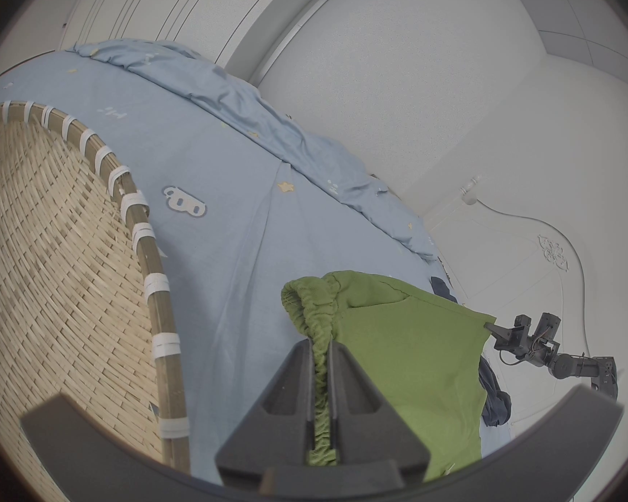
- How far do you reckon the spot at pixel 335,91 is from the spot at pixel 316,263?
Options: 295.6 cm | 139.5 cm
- 139.5 cm
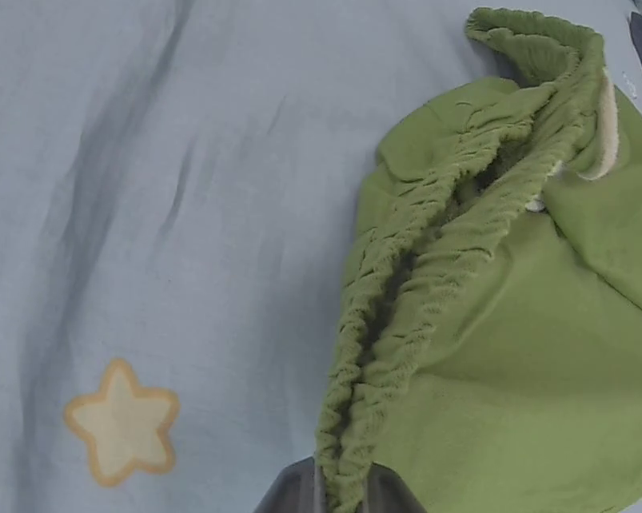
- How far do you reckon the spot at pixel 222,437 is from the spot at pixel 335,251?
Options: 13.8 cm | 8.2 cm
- 8.2 cm
